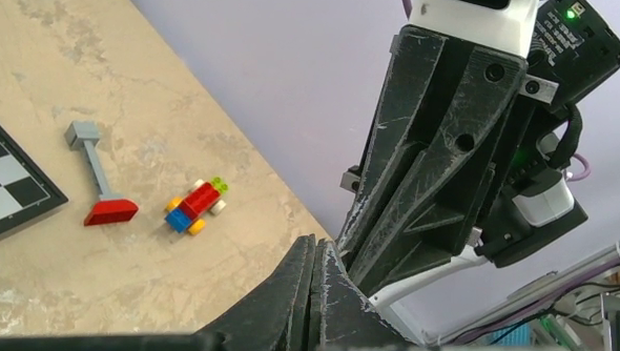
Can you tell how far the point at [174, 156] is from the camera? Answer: 0.796 m
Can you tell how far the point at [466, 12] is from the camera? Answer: 0.200 m
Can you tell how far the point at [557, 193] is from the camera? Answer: 0.473 m
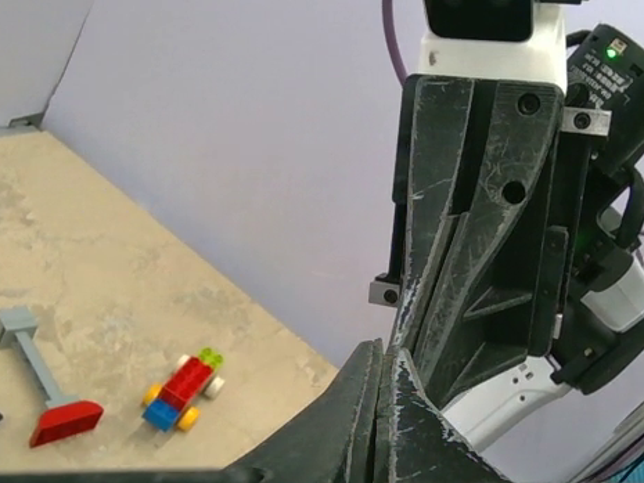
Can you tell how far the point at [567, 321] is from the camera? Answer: 0.537 m
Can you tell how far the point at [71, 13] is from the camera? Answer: 0.970 m
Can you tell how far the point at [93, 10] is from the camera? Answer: 0.982 m
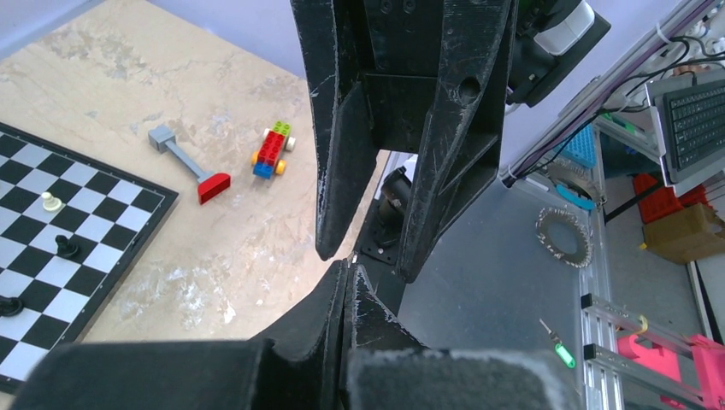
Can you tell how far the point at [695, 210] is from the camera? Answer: 2.246 m
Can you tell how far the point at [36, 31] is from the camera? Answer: 0.697 m
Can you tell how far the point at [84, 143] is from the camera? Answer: 0.615 m
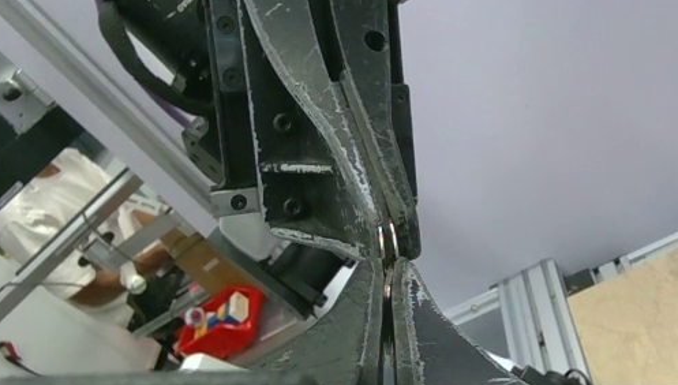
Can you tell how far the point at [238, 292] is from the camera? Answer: 1.306 m
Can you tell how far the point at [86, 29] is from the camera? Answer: 0.711 m
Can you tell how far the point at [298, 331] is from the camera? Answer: 1.133 m
